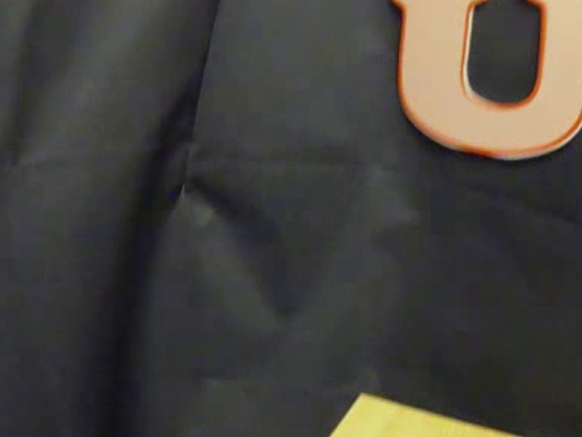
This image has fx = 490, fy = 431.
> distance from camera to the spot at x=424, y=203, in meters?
About 0.676 m from the camera.
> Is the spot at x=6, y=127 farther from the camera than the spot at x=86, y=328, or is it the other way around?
The spot at x=86, y=328 is deeper.
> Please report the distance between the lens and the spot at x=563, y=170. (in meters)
The depth is 0.566 m.
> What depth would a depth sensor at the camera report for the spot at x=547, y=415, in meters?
0.598 m, roughly.
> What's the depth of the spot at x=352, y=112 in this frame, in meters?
That's 0.713 m.
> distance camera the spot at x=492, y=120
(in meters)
The spot at x=492, y=120 sits about 0.616 m away.
